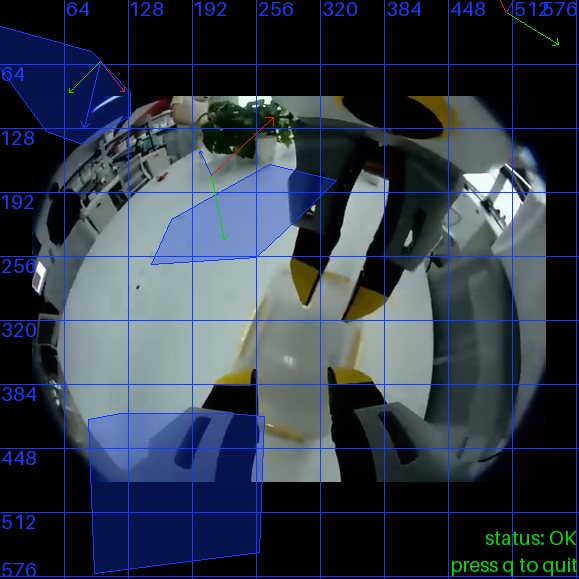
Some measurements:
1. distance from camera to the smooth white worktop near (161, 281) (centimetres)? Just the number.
25.8
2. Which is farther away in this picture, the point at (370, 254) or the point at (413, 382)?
point at (413, 382)
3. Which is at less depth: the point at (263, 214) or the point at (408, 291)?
point at (408, 291)
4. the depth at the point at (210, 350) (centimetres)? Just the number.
21.2
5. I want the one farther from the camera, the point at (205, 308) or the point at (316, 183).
point at (205, 308)
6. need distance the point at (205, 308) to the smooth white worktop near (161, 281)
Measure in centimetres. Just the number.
12.9
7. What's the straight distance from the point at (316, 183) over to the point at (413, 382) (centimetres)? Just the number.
29.9
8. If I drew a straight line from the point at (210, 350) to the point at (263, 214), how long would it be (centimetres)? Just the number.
28.9
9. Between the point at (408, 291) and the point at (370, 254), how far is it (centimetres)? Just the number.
25.4
